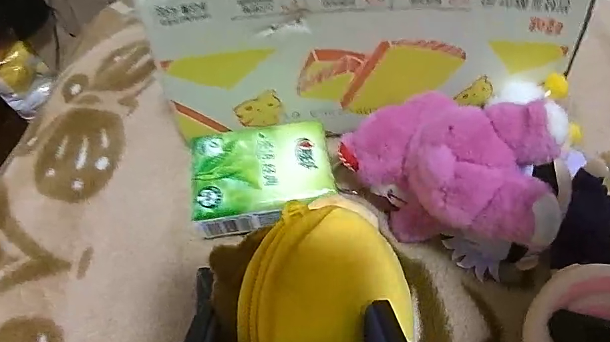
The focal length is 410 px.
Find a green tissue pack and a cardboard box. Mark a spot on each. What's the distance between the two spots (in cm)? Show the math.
Green tissue pack: pixel (246, 173), depth ≈ 20.7 cm
Cardboard box: pixel (328, 10), depth ≈ 17.9 cm
Gap across the image ≈ 8.6 cm
Depth gap = 20.7 − 17.9 = 2.8 cm
Straight-line distance = √(gap across the image² + depth gap²) = √(8.6² + 2.8²) = 9.0 cm
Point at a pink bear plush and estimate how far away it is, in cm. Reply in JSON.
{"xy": [451, 164], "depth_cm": 15.3}
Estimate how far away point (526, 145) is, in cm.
14.6
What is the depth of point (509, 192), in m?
0.145
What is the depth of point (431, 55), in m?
0.204
